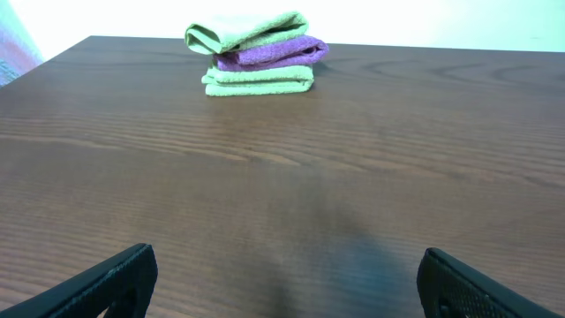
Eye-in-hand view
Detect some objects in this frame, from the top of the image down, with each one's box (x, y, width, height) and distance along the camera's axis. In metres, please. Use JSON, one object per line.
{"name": "green towel", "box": [185, 11, 123, 44], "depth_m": 0.346}
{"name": "purple towel", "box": [215, 35, 113, 37], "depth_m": 0.408}
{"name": "green towel", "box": [202, 64, 111, 32], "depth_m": 0.427}

